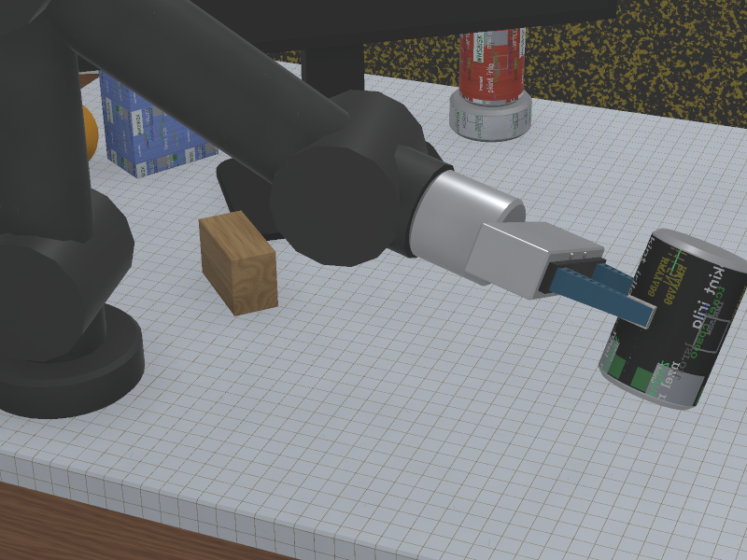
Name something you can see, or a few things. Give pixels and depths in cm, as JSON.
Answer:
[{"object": "can", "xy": [680, 322], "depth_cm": 110.0}]

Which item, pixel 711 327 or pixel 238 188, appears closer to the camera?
pixel 711 327

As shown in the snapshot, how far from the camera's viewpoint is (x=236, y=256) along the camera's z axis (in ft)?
4.383

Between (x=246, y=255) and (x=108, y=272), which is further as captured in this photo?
(x=246, y=255)

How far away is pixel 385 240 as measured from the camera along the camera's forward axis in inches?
46.84

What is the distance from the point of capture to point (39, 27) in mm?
1105

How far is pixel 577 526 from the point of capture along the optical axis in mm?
1101

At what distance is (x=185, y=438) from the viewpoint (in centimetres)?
120.0

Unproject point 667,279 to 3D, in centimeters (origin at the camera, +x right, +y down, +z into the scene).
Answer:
(19.9, 0.0, 110.2)

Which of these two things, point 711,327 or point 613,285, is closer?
point 711,327

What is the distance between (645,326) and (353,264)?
0.229 meters

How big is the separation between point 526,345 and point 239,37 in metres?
0.345

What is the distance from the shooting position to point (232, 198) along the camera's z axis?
60.25 inches

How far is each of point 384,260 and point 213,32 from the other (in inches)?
13.96

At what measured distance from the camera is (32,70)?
43.98 inches

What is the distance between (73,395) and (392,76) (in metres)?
0.794

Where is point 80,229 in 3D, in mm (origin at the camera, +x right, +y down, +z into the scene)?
(-214, -37, 1192)

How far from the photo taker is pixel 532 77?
1825mm
